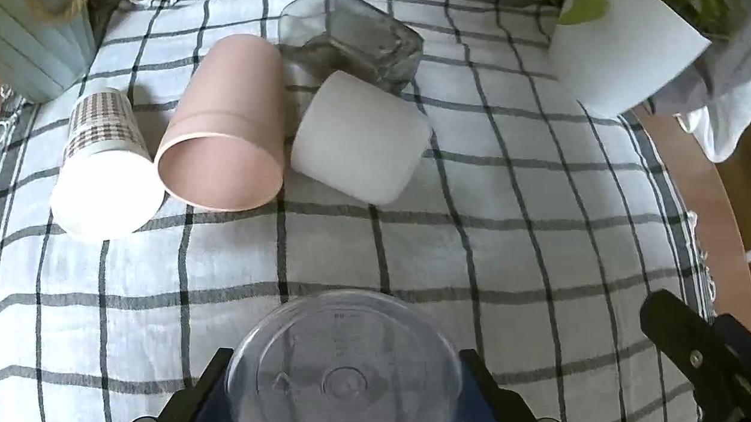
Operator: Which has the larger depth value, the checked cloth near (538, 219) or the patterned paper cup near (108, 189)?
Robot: checked cloth
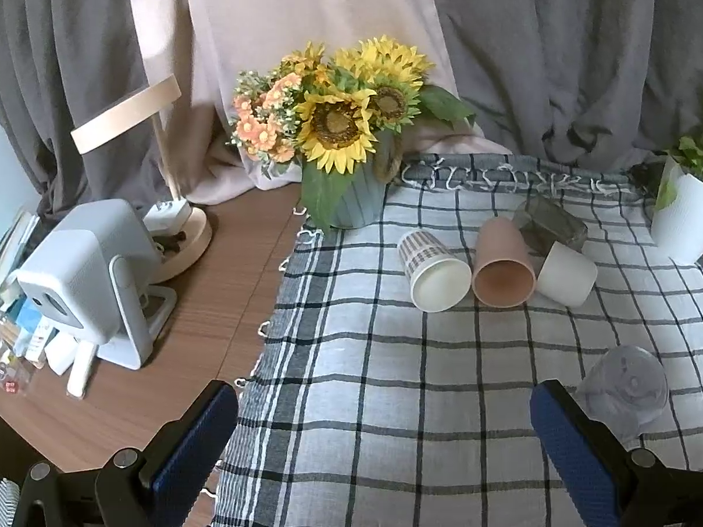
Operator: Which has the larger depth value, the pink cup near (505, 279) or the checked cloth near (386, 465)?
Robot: pink cup
